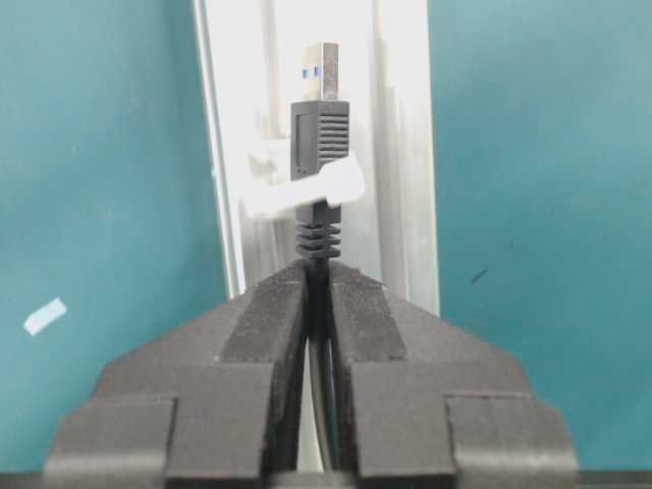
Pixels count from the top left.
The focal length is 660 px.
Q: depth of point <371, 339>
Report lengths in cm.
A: 10.3
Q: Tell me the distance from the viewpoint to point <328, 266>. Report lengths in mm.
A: 141
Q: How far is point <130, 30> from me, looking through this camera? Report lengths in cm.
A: 17.9
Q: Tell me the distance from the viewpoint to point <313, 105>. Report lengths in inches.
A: 5.1
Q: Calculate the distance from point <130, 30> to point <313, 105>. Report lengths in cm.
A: 7.8
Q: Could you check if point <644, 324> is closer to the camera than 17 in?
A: Yes.
